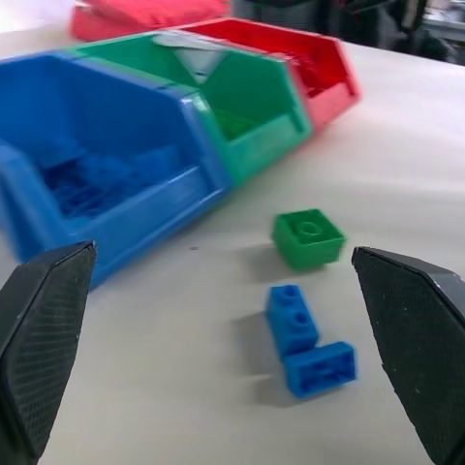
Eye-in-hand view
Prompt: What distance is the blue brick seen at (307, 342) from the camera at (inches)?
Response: 6.7 in.

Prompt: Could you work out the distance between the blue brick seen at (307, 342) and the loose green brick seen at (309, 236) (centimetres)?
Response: Best guess: 7.4 cm.

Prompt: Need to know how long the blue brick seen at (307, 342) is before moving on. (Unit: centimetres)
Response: Looks like 3.4 cm.

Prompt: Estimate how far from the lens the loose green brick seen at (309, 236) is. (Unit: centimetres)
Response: Roughly 22.6 cm from the viewpoint.

